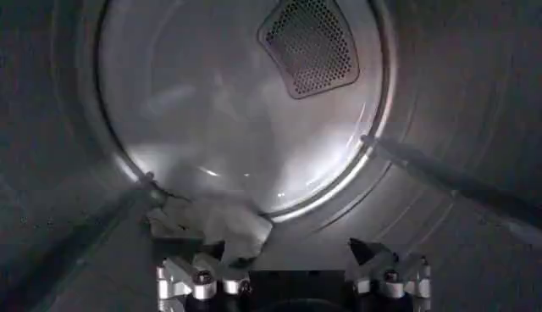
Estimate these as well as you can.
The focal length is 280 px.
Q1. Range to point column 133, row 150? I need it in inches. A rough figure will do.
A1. Close to 22 in.

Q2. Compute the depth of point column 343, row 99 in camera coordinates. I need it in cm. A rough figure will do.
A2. It's roughly 56 cm from the lens.

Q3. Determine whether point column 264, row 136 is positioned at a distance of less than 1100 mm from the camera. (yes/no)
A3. yes

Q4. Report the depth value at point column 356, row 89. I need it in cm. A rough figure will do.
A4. About 55 cm from the camera.

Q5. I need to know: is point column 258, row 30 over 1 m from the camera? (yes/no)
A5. no

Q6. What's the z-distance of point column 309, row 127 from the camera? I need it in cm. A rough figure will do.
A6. About 58 cm from the camera.

